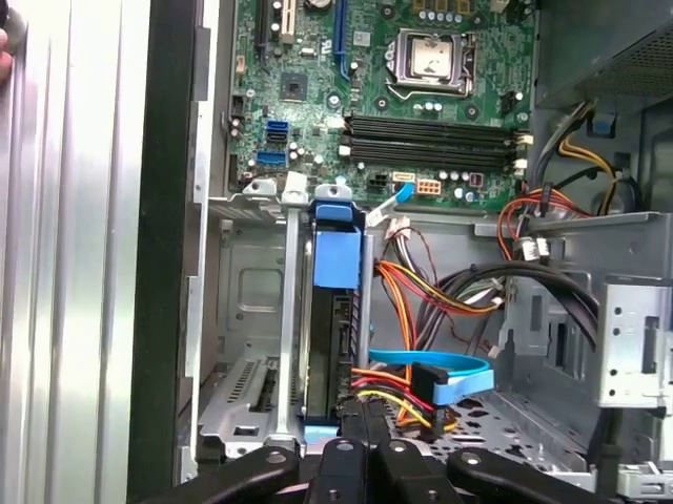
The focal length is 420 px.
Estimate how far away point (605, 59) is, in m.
0.275
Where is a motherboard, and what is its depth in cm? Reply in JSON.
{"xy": [370, 95], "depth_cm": 34.0}
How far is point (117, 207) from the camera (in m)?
0.346
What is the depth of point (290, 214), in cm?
20.0
